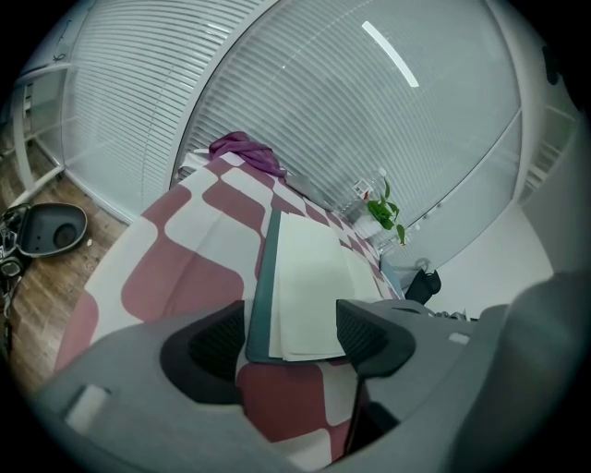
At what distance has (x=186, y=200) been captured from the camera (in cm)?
13.0

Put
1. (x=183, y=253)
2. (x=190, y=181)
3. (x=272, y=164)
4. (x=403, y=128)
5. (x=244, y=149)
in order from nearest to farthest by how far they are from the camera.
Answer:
1. (x=183, y=253)
2. (x=190, y=181)
3. (x=244, y=149)
4. (x=272, y=164)
5. (x=403, y=128)

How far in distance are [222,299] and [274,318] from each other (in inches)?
1.97

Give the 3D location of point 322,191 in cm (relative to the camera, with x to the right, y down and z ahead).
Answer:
(11.5, -18.2, 55.0)

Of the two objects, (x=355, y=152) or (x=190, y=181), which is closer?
(x=190, y=181)

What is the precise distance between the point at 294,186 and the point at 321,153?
0.633 feet

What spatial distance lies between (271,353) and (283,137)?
1.713 feet

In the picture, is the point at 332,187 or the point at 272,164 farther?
the point at 332,187

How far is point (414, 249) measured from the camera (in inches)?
34.05

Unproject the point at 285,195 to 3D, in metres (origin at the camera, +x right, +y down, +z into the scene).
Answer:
(-0.020, -0.093, 0.311)

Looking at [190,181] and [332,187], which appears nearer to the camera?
[190,181]

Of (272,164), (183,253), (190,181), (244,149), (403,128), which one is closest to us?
(183,253)

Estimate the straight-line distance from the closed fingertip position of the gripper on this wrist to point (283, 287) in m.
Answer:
0.023

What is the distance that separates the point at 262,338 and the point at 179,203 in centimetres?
15.5

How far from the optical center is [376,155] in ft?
1.456

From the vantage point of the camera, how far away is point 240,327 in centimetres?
7.4

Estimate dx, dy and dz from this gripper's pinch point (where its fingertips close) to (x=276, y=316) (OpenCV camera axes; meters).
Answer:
(-0.024, 0.019, 0.004)

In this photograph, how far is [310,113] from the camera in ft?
1.154

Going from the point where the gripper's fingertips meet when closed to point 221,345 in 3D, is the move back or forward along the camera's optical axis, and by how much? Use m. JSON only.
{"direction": "back", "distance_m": 0.057}

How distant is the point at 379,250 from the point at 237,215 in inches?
27.42

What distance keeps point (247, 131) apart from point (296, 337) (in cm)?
53.0

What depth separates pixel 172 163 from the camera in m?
0.378

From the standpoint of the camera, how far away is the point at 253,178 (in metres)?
0.262

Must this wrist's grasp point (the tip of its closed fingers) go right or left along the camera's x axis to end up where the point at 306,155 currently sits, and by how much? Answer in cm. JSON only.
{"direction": "right", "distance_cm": 3.2}

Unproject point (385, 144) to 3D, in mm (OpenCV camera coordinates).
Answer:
(339, -343, 412)

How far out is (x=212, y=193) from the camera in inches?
6.43

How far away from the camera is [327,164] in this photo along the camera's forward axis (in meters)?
0.473
